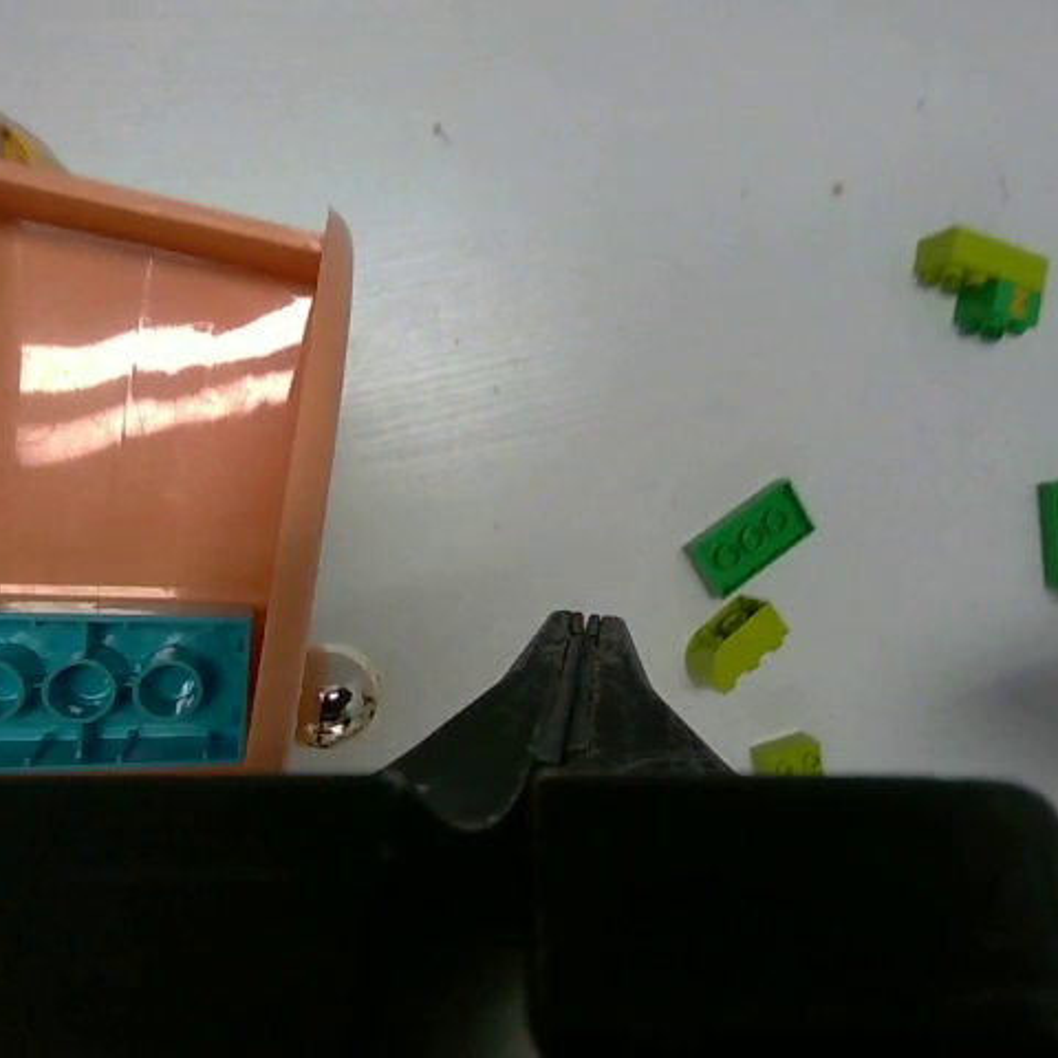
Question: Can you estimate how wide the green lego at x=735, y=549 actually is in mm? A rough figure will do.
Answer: About 33 mm.

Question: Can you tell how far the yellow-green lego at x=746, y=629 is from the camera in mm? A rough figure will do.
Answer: About 416 mm.

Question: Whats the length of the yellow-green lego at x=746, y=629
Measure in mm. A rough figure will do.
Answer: About 51 mm.

